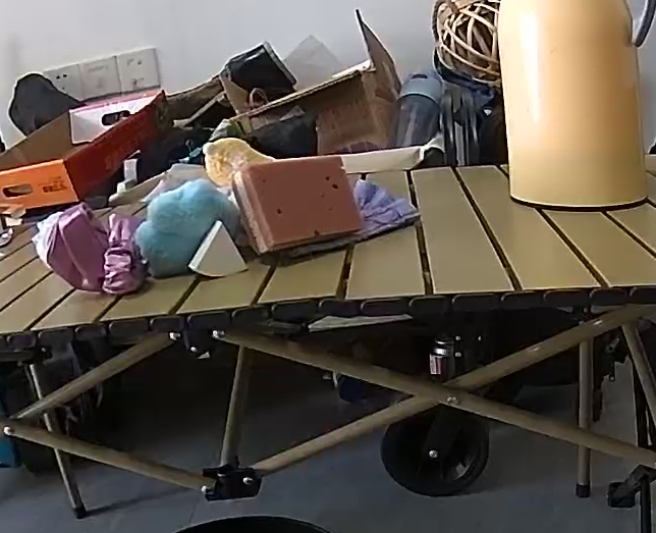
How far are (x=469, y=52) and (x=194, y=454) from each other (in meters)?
0.903

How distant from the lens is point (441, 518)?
1059mm

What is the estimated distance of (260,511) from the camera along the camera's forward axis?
1135mm

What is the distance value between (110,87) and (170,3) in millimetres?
224

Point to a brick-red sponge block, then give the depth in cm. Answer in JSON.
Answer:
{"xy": [298, 206], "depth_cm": 61.8}

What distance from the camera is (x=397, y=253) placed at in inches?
23.80

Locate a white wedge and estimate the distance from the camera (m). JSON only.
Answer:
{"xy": [220, 252], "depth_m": 0.595}

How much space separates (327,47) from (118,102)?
0.435 m

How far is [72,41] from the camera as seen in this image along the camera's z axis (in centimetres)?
155.5

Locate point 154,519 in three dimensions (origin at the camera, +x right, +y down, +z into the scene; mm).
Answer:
(-279, 401, 1143)

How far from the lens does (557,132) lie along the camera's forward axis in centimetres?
68.8

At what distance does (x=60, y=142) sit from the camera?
139.7 cm

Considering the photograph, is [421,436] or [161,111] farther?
[161,111]

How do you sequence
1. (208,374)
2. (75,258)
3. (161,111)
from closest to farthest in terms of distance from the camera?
(75,258)
(161,111)
(208,374)

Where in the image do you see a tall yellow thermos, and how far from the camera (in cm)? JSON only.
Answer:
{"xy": [577, 48], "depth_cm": 65.9}

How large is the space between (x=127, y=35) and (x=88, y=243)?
1.116m

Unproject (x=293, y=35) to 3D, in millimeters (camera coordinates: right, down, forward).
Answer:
(-65, -485, 1528)

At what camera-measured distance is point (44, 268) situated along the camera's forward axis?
0.742m

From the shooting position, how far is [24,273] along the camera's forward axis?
741 mm

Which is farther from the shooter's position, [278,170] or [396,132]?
[396,132]

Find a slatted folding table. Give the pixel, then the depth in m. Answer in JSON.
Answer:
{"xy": [531, 262], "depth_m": 0.546}
